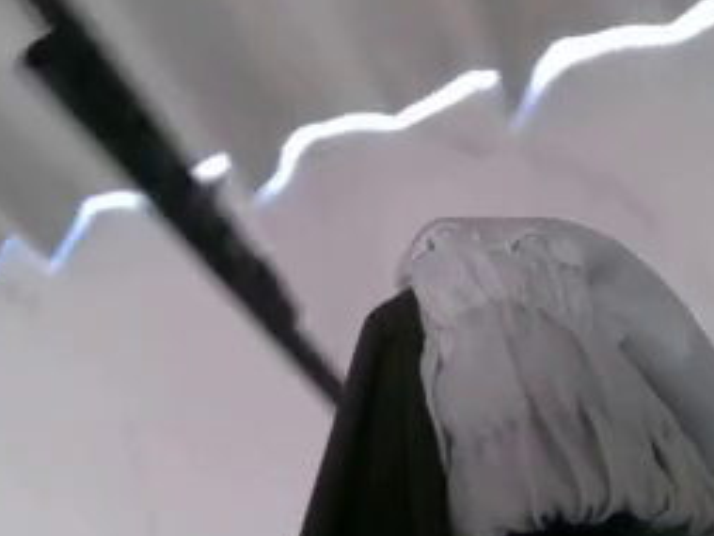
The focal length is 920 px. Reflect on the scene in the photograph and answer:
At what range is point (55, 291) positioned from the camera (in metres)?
1.50

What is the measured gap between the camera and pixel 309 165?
1.45 m

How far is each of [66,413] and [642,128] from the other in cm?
92.0

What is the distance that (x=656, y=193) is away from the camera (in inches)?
46.86

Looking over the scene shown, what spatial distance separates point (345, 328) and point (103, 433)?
1.273ft

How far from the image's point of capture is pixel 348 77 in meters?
1.38

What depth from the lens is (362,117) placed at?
1432 millimetres

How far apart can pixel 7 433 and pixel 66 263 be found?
30.9 centimetres

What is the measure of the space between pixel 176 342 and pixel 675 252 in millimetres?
708

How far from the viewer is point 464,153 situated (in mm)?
1350

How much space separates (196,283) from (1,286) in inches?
15.53

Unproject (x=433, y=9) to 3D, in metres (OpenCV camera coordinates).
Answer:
(0.106, -0.354, 1.292)

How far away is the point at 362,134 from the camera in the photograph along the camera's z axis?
4.737 feet

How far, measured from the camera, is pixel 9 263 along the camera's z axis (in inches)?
61.78

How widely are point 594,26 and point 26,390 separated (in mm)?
1006

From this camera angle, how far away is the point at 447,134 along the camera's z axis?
138.3cm

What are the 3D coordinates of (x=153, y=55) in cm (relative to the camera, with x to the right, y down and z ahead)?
(-27.2, -28.3, 125.2)

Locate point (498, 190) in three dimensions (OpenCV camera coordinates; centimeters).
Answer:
(19.8, -10.6, 128.8)
